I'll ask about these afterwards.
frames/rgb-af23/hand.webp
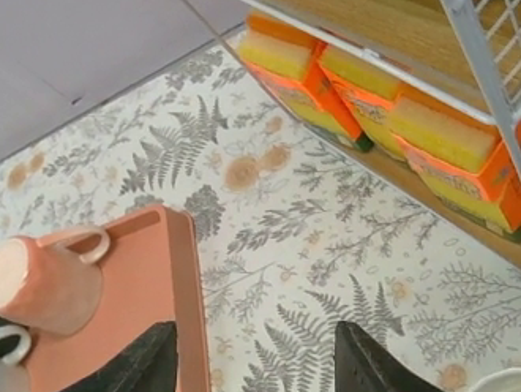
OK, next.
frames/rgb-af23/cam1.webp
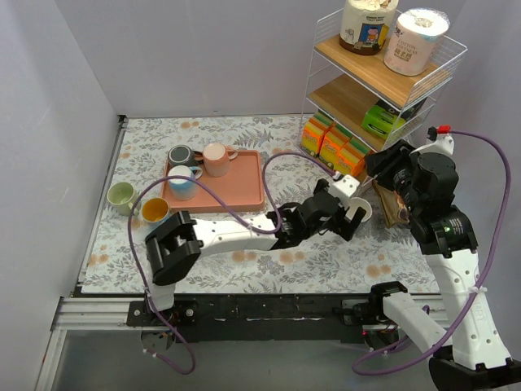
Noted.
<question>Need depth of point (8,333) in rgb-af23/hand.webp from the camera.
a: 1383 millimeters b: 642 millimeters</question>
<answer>b: 642 millimeters</answer>
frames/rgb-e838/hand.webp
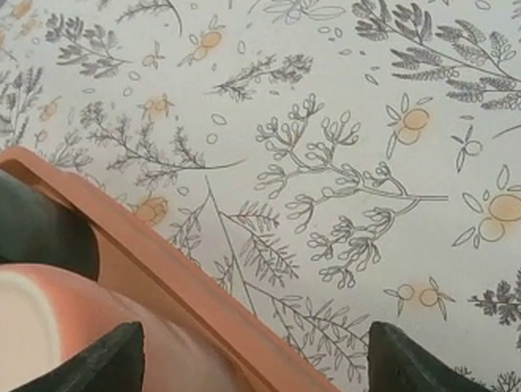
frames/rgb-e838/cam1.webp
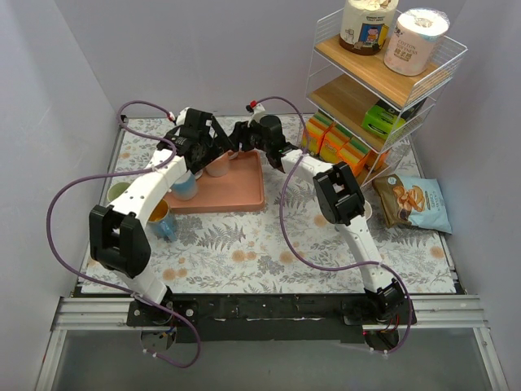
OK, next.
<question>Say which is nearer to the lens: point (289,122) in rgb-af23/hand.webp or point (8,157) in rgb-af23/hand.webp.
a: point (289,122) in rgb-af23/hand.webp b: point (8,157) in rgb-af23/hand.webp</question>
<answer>a: point (289,122) in rgb-af23/hand.webp</answer>
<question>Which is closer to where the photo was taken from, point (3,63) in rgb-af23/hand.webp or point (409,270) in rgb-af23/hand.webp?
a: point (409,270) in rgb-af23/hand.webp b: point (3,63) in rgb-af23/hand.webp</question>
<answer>a: point (409,270) in rgb-af23/hand.webp</answer>
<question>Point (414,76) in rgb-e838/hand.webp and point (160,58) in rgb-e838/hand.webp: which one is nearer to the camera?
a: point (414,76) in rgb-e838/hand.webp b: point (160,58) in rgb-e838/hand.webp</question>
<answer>a: point (414,76) in rgb-e838/hand.webp</answer>
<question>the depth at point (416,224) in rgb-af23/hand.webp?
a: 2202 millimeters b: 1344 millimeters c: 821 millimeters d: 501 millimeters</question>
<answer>d: 501 millimeters</answer>
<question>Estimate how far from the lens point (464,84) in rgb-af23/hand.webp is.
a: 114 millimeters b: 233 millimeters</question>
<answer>b: 233 millimeters</answer>
